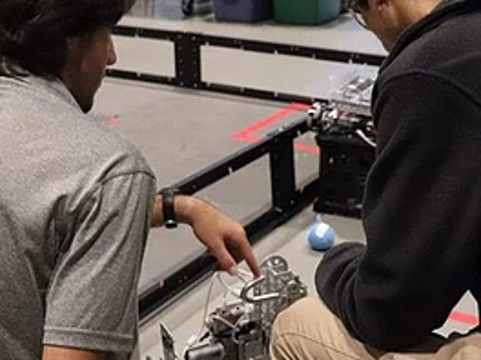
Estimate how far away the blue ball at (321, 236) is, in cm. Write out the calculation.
Edge pixels: (321, 220), (321, 252)
True size ≈ 10.7 cm
Size in pixels = 252 - 220 = 32 px
Focal length ≈ 960 px
Distance from the camera = focal length * true size / size in pixels = 960 * 10.7 / 32 = 321.0 cm
